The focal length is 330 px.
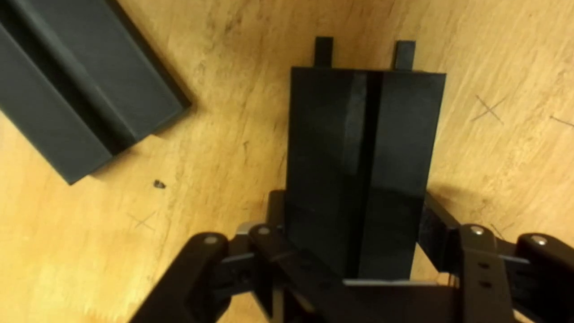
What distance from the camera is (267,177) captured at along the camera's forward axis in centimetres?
16.0

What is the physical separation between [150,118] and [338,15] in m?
0.09

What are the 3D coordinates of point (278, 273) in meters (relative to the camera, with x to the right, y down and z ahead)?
(-0.003, 0.033, 0.099)

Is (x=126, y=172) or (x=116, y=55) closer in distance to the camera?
(x=116, y=55)

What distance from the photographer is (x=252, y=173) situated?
15.9cm

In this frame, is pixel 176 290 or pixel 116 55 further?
pixel 116 55

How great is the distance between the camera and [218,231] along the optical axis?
16.9cm

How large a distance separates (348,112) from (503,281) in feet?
0.26

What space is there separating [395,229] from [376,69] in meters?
0.07

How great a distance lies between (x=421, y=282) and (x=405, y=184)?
0.06m

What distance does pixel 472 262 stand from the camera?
0.10 m

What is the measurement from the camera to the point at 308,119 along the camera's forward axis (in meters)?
0.14

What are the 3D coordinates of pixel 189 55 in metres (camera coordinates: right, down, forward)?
(-0.043, -0.046, 0.142)

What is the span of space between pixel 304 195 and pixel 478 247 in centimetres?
7.0

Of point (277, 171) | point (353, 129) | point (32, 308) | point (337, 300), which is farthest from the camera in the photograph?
point (32, 308)

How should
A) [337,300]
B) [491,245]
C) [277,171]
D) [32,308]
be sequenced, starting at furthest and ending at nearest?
[32,308] → [277,171] → [491,245] → [337,300]

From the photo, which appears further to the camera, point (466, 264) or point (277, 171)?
point (277, 171)

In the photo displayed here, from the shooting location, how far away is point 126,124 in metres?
0.14

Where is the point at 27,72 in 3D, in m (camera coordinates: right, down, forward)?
(-0.104, -0.036, 0.131)

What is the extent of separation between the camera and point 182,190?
0.16 metres

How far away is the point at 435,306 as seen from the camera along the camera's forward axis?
0.09 meters

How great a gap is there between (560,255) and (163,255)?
0.552ft

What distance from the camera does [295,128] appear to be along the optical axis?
0.457ft
